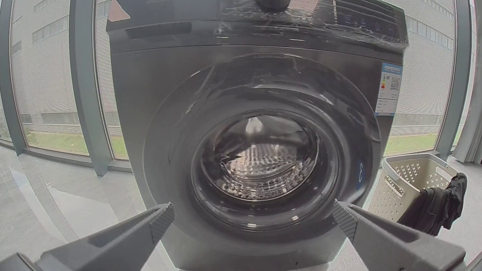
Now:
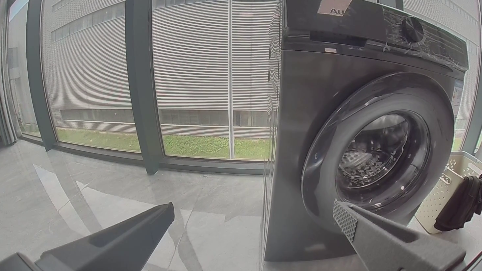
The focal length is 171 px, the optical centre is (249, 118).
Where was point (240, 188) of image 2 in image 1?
hidden
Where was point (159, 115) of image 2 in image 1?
[106, 117]
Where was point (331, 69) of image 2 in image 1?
[153, 67]
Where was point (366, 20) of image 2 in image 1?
out of view
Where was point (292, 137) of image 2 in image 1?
[136, 143]
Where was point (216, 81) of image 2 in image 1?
hidden
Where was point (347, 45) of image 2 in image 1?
[170, 35]
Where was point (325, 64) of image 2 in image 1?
[146, 63]
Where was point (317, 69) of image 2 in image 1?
[141, 69]
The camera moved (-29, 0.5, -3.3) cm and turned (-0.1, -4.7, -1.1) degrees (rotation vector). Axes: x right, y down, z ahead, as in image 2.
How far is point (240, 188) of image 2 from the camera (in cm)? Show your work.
Match in image 1: hidden, so can't triangulate
Estimated depth ≈ 94.4 cm
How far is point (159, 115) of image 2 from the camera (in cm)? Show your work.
Match in image 1: (106, 117)
Lens distortion: too large to triangulate
Estimated depth ≈ 105.3 cm
